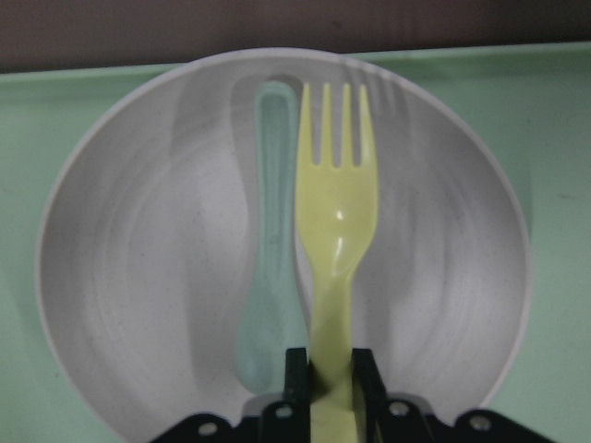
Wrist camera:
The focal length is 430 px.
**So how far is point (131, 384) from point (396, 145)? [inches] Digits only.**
6.4

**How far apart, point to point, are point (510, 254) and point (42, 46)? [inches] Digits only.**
8.1

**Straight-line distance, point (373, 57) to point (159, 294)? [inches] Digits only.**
5.4

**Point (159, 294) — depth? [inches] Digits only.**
7.7

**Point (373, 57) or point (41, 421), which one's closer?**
point (373, 57)

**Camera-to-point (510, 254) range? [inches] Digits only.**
6.9

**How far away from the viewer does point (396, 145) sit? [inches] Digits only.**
6.9

